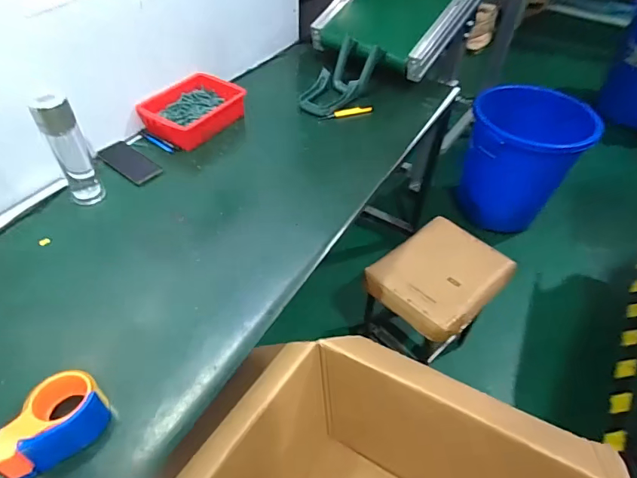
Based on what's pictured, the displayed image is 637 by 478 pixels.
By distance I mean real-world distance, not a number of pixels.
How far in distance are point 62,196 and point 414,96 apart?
3.318 feet

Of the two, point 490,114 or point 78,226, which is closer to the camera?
point 78,226

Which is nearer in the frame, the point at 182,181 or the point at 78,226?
the point at 78,226

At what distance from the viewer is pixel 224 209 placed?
1068mm

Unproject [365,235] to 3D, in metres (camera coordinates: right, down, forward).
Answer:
(0.193, -0.015, 1.748)

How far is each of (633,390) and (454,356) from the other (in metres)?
0.54

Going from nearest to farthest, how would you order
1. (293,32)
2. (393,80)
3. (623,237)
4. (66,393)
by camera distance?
1. (66,393)
2. (393,80)
3. (293,32)
4. (623,237)

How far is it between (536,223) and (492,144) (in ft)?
1.23

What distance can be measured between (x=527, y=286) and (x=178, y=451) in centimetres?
145.8

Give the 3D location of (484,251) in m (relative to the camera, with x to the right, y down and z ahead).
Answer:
(0.466, 0.035, 1.194)

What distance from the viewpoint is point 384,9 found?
2.26m

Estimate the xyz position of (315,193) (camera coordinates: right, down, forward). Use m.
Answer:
(-0.008, -0.128, 1.182)

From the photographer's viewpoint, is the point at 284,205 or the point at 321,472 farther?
the point at 284,205

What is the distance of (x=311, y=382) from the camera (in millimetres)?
778

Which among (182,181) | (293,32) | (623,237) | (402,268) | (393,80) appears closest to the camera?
(182,181)

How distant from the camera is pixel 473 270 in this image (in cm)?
114.5

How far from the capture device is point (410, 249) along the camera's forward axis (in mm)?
1172

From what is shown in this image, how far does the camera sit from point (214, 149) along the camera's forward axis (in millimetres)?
1103

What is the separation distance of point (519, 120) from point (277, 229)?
102.4 centimetres

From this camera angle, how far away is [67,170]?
0.86m

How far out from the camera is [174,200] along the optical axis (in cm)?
99.7

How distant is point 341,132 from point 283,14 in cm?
50.5

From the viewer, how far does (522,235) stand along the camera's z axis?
1.71 meters
